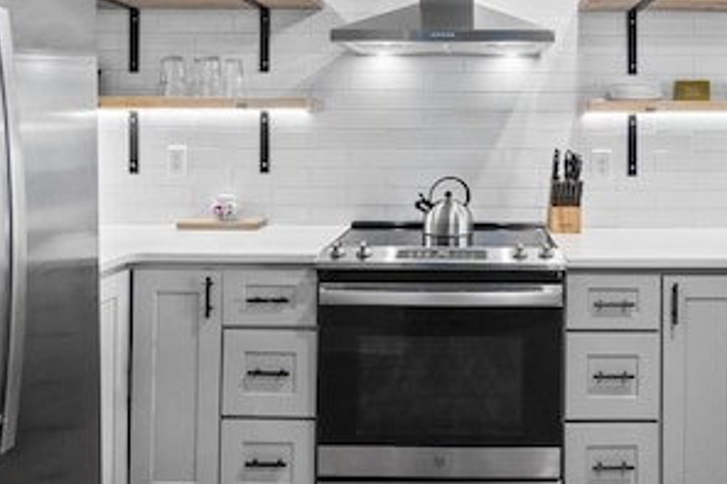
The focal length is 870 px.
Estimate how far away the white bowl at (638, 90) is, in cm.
334.8
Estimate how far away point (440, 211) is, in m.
3.00
